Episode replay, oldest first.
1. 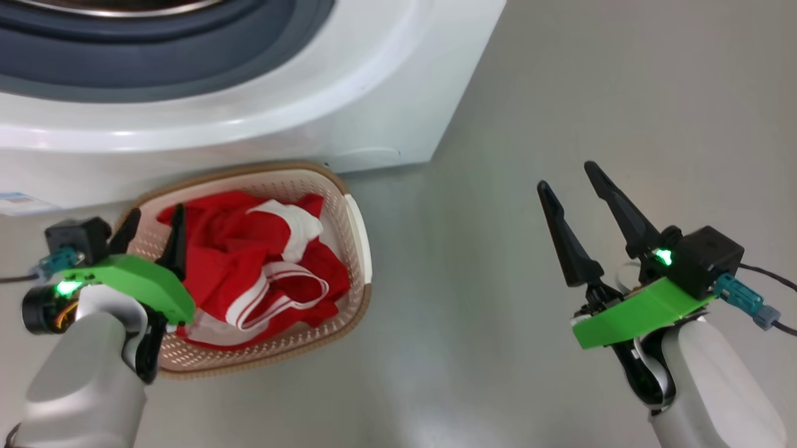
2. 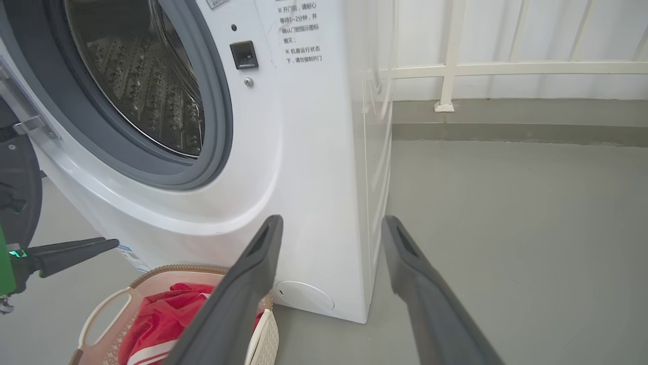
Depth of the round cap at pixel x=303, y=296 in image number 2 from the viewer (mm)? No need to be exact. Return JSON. {"estimate_mm": 399}
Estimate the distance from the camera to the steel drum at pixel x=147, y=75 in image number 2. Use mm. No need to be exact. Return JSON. {"estimate_mm": 522}
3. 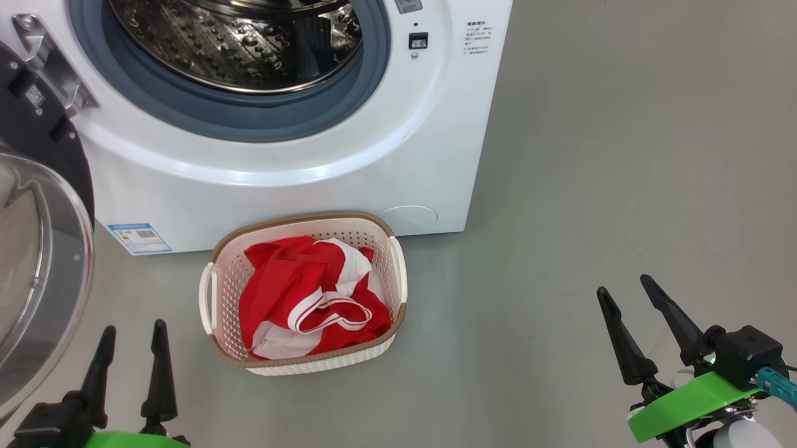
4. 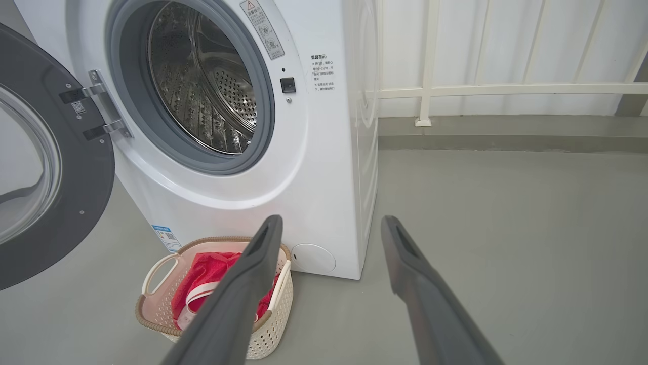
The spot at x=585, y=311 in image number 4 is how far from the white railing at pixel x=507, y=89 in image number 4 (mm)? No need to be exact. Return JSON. {"estimate_mm": 792}
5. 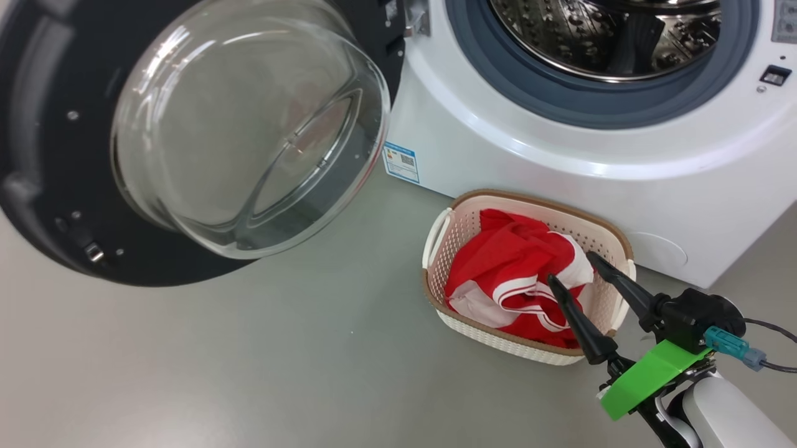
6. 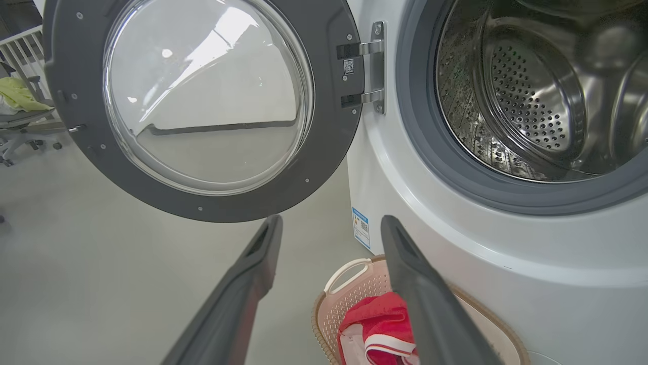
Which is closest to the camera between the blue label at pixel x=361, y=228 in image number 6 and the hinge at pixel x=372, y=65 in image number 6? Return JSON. {"estimate": "hinge"}
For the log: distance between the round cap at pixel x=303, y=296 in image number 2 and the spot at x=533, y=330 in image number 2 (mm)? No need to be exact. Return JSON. {"estimate_mm": 363}
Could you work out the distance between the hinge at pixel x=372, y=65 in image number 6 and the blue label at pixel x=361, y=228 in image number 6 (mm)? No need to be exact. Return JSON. {"estimate_mm": 375}
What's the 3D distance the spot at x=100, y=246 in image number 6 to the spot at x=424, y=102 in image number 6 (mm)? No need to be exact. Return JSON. {"estimate_mm": 1000}
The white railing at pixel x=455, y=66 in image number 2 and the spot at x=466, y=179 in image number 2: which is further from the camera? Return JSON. {"estimate": "white railing at pixel x=455, y=66 in image number 2"}
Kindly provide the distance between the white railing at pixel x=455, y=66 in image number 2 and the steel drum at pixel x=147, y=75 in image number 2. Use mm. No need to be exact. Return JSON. {"estimate_mm": 868}
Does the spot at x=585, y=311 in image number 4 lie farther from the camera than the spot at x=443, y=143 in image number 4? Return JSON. {"estimate": false}
